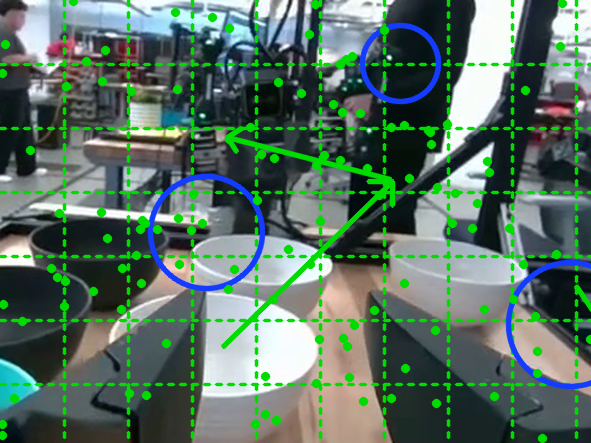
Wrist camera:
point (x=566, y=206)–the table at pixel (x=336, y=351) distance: 2.0 m
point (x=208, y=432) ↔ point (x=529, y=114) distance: 0.6 m
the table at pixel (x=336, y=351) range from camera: 0.5 m
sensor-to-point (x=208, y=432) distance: 0.3 m
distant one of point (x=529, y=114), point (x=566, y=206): Point (x=566, y=206)
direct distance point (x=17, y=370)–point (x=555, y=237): 2.4 m
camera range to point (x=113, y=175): 1.8 m
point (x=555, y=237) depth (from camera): 2.3 m
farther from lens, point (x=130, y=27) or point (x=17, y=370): Point (x=130, y=27)
